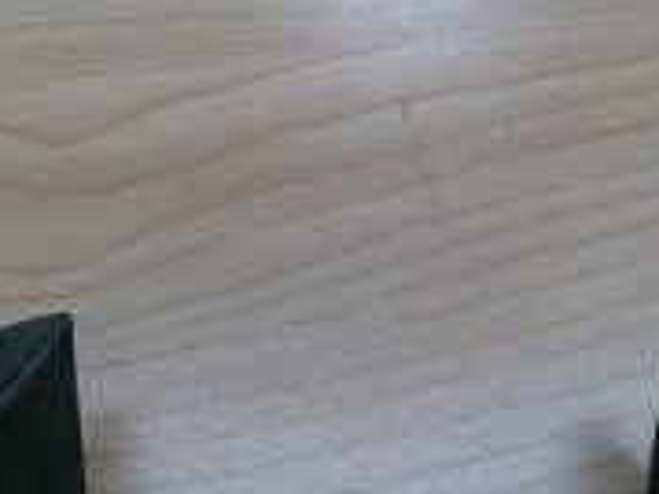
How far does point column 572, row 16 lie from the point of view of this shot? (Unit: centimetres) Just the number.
15.2
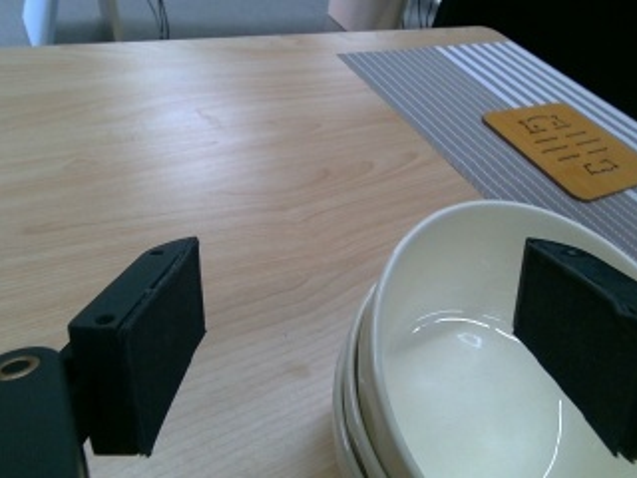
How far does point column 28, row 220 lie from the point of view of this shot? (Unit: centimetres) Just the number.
27.0
